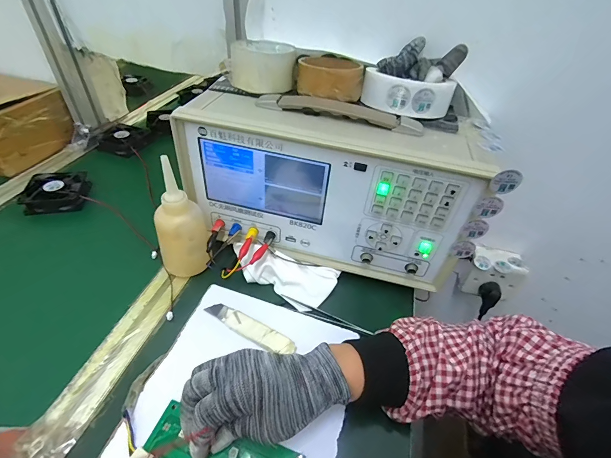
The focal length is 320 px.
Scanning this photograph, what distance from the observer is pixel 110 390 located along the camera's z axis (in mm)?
322

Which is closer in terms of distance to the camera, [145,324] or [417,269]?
[145,324]

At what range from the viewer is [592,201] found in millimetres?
479

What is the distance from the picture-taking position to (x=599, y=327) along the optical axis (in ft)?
1.94

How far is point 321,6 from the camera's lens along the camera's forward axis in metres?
0.49

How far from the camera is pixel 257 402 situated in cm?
24.5

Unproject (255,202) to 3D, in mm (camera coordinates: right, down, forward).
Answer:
(-65, -34, 413)

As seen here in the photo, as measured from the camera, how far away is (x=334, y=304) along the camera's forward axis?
1.386 ft

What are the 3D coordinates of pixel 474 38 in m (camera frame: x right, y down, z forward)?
(0.197, -0.223, 0.372)

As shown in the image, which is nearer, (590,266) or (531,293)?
(590,266)

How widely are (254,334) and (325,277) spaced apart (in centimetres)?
12.4

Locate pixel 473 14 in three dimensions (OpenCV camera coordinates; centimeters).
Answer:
(18.4, -23.5, 34.9)

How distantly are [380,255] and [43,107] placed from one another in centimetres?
64.6

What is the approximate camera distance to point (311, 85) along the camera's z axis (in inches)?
15.15

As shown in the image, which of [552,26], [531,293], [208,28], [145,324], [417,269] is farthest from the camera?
[531,293]

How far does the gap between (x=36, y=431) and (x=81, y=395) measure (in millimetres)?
39

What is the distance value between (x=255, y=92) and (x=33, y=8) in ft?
1.35

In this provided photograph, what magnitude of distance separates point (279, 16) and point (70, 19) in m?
0.34

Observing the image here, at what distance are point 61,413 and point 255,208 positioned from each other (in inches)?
11.21

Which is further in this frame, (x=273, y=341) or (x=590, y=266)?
(x=590, y=266)

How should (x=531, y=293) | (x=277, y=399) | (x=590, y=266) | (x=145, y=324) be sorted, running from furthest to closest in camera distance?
(x=531, y=293), (x=590, y=266), (x=145, y=324), (x=277, y=399)

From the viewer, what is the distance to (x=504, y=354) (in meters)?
0.30

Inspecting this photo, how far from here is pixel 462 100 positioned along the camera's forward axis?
1.362ft
